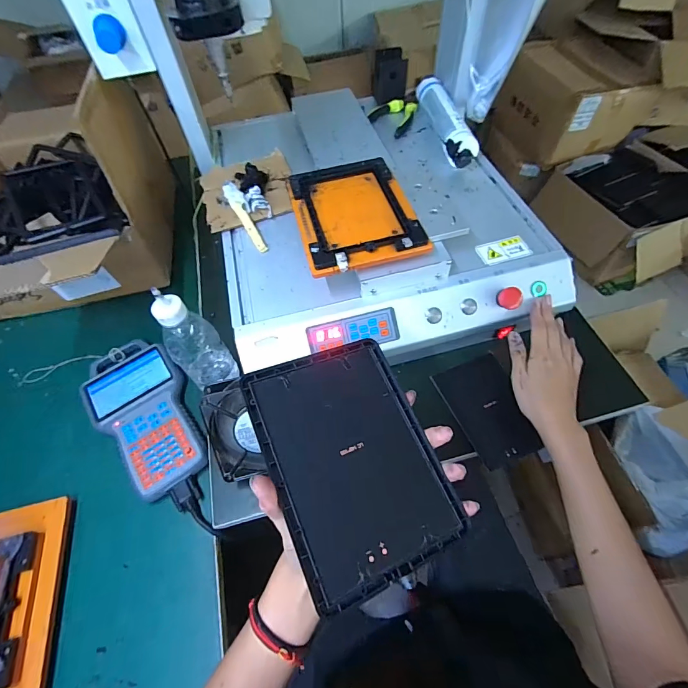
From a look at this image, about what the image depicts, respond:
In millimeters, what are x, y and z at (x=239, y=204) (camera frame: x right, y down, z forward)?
(-159, -212, 557)

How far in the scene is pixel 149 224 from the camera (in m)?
0.632

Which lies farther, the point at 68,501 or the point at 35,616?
the point at 68,501

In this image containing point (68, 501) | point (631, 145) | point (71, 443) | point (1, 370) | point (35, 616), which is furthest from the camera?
point (631, 145)

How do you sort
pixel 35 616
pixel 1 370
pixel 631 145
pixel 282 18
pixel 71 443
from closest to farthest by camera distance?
pixel 35 616 → pixel 71 443 → pixel 1 370 → pixel 631 145 → pixel 282 18

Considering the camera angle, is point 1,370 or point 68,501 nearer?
point 68,501

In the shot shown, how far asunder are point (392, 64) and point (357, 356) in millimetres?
690

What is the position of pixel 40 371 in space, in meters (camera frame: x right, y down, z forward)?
(-0.505, 0.046, 0.607)

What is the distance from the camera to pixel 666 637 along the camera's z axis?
311 mm

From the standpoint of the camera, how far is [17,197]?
1.895 ft

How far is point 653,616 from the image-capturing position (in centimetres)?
32.0

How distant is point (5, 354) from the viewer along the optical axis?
62.1cm

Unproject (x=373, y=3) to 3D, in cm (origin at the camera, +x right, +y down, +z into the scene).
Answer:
(13.4, -154.7, 165.8)

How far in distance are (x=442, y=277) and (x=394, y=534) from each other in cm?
33.5

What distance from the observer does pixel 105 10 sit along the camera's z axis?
0.468 m

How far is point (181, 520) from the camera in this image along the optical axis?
470 mm

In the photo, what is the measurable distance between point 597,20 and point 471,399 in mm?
2021

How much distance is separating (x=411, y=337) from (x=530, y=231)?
0.248m

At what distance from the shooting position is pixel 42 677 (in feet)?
1.265

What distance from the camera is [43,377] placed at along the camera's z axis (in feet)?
1.963

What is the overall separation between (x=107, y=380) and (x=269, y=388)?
434 mm

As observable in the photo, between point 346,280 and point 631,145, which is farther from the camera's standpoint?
point 631,145

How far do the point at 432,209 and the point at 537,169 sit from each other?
1467mm
